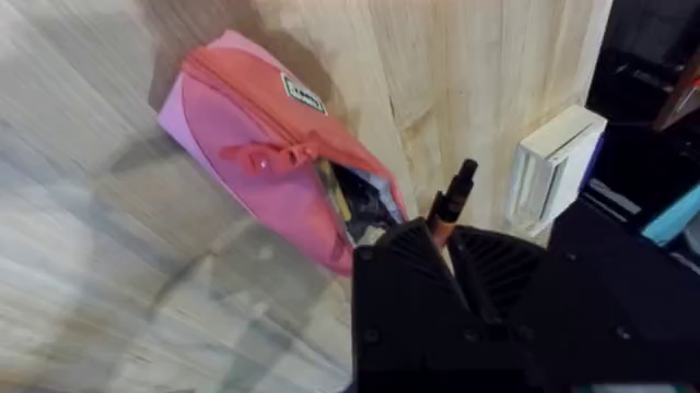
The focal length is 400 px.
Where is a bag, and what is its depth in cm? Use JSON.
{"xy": [252, 123], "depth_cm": 21.0}
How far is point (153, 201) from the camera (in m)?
0.29
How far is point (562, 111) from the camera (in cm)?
56.9
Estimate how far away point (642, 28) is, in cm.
228.4
